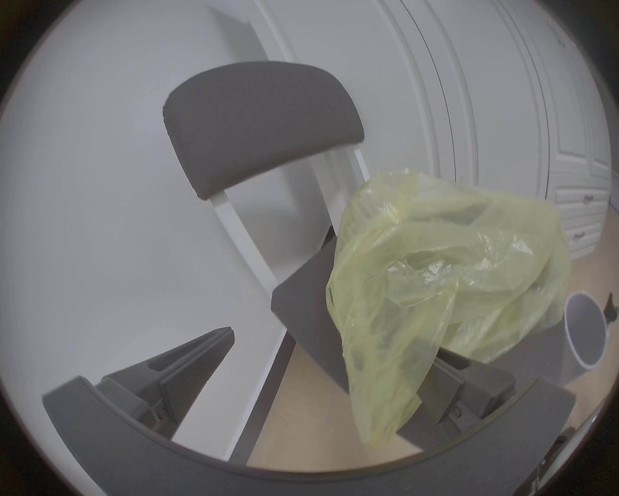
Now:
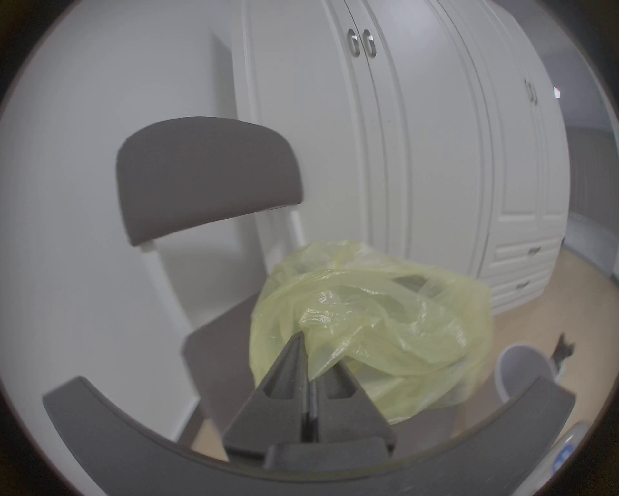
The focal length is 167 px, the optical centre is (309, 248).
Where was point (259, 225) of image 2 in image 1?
[318, 174]
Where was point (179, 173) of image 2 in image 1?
[242, 115]
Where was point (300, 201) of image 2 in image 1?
[362, 137]
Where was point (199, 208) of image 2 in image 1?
[270, 148]
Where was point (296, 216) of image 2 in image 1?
[359, 154]
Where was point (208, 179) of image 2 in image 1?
[273, 117]
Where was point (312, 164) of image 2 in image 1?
[366, 98]
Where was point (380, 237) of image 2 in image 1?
[447, 171]
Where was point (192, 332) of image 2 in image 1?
[278, 285]
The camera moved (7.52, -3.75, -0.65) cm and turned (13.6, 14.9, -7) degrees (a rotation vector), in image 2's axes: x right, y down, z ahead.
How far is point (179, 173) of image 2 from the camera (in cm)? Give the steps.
Match in image 1: (242, 115)
Lens distortion: too large to triangulate
Estimated depth ≈ 20.1 cm
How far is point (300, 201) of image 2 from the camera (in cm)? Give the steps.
Match in image 1: (362, 137)
Lens distortion: too large to triangulate
Estimated depth ≈ 43.0 cm
